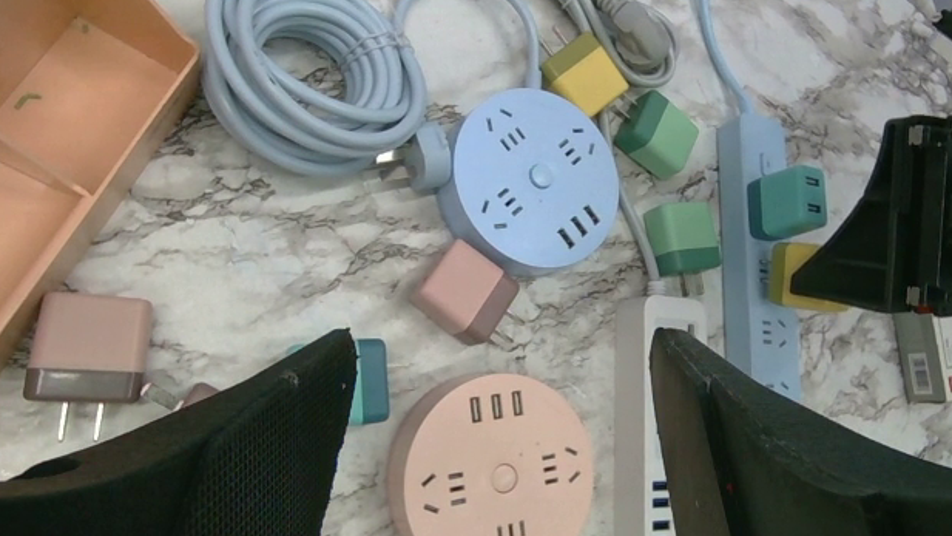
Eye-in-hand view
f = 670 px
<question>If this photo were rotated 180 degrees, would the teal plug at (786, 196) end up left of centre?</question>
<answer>Yes</answer>
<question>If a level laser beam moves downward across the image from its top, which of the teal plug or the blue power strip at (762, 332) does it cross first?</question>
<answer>The teal plug</answer>
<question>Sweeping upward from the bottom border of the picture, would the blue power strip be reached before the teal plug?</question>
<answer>Yes</answer>
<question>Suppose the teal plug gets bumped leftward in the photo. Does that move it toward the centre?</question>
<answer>Yes</answer>
